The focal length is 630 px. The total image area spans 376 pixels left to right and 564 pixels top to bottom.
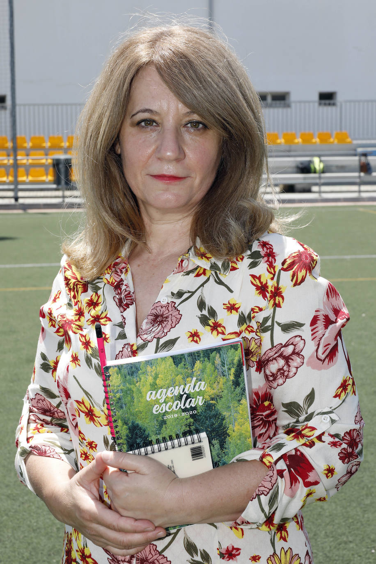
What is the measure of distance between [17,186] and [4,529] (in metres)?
14.2

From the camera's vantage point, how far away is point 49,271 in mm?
8094

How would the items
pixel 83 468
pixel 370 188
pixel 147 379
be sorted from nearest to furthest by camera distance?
pixel 147 379
pixel 83 468
pixel 370 188

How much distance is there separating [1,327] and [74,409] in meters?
4.47

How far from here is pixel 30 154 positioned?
19609 millimetres

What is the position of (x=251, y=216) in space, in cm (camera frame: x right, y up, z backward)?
(15, 15, -146)

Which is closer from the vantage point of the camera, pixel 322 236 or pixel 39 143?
pixel 322 236

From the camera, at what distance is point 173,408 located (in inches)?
46.4

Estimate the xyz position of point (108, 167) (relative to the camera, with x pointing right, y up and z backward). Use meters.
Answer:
(-0.21, 0.30, -1.64)

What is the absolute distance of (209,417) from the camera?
3.92 ft

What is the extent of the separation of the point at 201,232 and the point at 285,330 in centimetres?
34

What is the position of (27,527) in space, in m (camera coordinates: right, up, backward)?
(-0.69, -1.05, -2.71)

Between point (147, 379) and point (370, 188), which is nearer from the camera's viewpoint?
point (147, 379)

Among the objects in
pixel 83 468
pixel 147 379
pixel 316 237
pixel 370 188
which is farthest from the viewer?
pixel 370 188

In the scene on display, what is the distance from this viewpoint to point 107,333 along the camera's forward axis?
1378 millimetres

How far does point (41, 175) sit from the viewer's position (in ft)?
60.7

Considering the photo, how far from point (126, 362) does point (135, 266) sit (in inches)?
17.9

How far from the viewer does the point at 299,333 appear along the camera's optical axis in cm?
125

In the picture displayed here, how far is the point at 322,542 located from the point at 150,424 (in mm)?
1728

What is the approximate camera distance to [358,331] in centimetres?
529

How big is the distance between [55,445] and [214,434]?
0.47 metres

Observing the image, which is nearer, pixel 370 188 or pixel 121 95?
pixel 121 95

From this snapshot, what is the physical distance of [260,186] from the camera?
161cm
